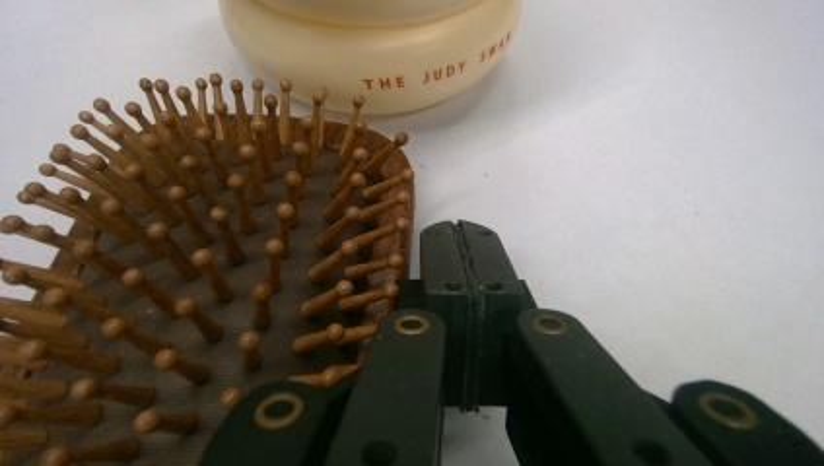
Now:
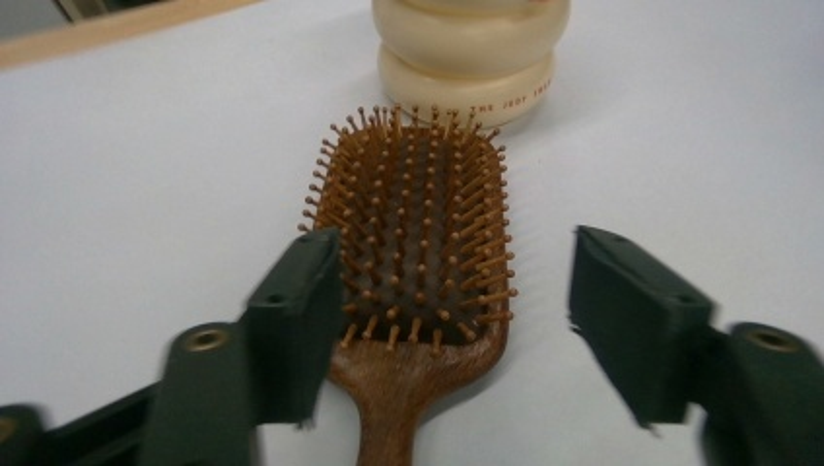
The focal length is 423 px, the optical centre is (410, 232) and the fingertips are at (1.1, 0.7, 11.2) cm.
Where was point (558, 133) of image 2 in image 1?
[521, 124]
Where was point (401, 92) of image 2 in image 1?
[257, 53]
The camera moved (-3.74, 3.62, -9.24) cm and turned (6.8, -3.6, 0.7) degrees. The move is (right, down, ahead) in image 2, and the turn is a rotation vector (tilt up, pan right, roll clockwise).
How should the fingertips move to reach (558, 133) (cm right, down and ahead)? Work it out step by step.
Same point in image 1: (521, 124)
Lens distortion: small
Without the rotation = (521, 124) rotated by (-6.8, 3.6, -0.7) degrees = (546, 173)
Shift in y = 173 - 133 = 40 px
Pixels from centre = 173 - 232 = -59 px
Depth = (focal length × move down - pixels from centre × move ahead) / shift = (423 × 3.62 - (-59) × (-9.24)) / 40 = (1531.26 - 545.16) / 40 = 986.1 / 40 = 24.7 cm
Right of the camera = (x - centre x) × depth / focal length = (558 - 410) × 24.7 / 423 = 8.6 cm
Down from the camera = (y - centre y) × depth / focal length = (133 - 232) × 24.7 / 423 = -5.8 cm
From the fingertips = (right, down, depth) - fingertips = (8.6, -5.8, 24.7) - (1.1, 0.7, 11.2) = (7.5, -6.5, 13.5) cm
Between the fingers? no
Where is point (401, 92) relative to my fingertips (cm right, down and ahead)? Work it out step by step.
Same point in image 1: (257, 53)
Lens distortion: small
Without the rotation = (257, 53) rotated by (-6.8, 3.6, -0.7) degrees = (290, 114)
Shift in x = 290 - 401 = -111 px
Pixels from centre = 290 - 410 = -120 px
Depth = (focal length × move right - pixels from centre × move ahead) / shift = (423 × (-3.74) - (-120) × (-9.24)) / (-111) = (-1582.02 - 1108.8) / (-111) = -2690.82 / (-111) = 24.2 cm
Right of the camera = (x - centre x) × depth / focal length = (401 - 410) × 24.2 / 423 = -0.5 cm
Down from the camera = (y - centre y) × depth / focal length = (92 - 232) × 24.2 / 423 = -8.0 cm
From the fingertips = (right, down, depth) - fingertips = (-0.5, -8.0, 24.2) - (1.1, 0.7, 11.2) = (-1.6, -8.7, 13.0) cm
Between the fingers? no
